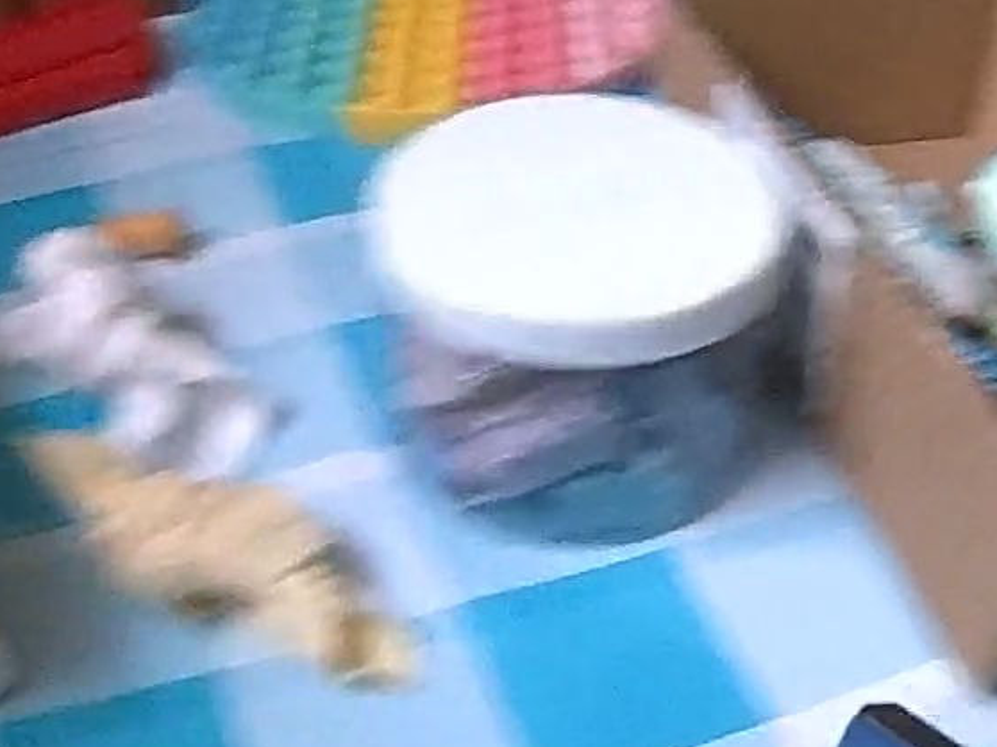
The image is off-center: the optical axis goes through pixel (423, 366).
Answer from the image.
**Question:** Give three numbers, x, y, z, in millimeters: the position of the white-lidded jar relative to the camera, with axes x right, y down, z forward.
**Answer:** [35, -29, 284]

